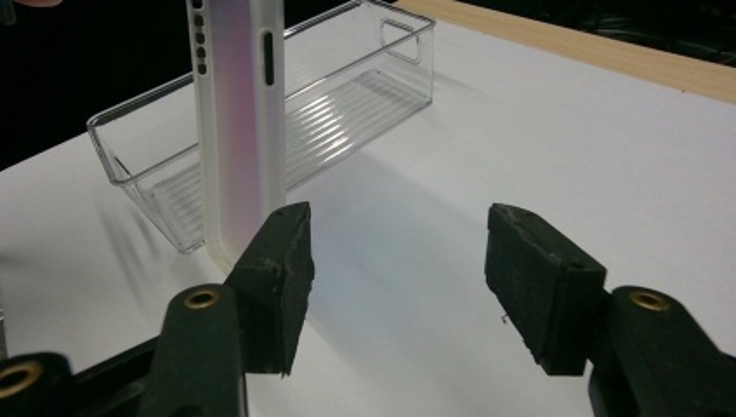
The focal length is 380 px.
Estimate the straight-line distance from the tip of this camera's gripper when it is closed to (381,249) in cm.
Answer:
13.6

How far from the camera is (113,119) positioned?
0.274m

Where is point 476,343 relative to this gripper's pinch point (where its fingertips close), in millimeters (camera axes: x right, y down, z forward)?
(49, 65, 86)

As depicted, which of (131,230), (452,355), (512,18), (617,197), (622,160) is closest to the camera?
(452,355)

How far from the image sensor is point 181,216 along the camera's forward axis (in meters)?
0.292

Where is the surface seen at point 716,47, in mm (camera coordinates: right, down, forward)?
(1263, -580, 1362)

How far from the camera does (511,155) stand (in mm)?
289

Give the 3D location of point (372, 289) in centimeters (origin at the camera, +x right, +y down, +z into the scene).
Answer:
(0.3, 4.9, 22.9)

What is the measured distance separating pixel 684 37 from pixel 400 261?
1.743m

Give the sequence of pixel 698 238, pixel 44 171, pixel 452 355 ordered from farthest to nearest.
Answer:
1. pixel 44 171
2. pixel 698 238
3. pixel 452 355

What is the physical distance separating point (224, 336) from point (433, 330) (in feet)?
0.537

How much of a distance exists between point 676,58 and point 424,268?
1.183ft

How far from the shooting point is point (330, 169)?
1.007 ft

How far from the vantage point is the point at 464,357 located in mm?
195

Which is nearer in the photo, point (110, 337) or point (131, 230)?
point (110, 337)

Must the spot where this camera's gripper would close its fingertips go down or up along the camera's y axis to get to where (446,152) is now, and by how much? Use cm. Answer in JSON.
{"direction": "up", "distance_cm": 5.1}

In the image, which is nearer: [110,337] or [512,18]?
[110,337]

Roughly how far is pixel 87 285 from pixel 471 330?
0.257 m

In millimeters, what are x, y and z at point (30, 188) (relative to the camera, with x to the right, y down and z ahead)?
(-310, -18, 344)

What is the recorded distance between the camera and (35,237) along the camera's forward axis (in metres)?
0.300

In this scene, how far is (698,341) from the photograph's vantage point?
5.5cm

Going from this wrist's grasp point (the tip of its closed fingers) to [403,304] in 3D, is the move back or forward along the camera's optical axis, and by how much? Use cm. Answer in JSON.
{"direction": "forward", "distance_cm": 10.7}

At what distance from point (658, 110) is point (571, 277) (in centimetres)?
31.9

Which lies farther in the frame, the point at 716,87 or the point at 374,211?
the point at 716,87

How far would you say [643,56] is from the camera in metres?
0.384

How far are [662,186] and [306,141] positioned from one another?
0.268m

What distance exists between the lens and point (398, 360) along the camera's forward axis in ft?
0.651
